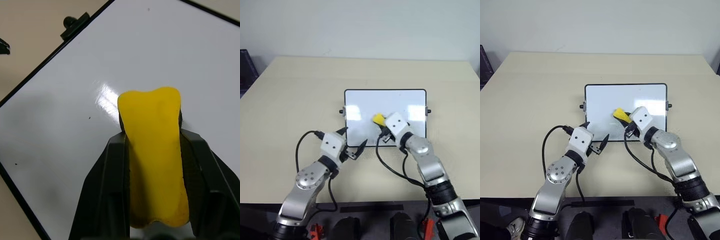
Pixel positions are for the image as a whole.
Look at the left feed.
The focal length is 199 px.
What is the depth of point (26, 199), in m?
0.115
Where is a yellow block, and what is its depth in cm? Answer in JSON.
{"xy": [154, 150], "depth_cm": 9.2}
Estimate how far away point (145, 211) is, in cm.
8.5
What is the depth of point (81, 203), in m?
0.061
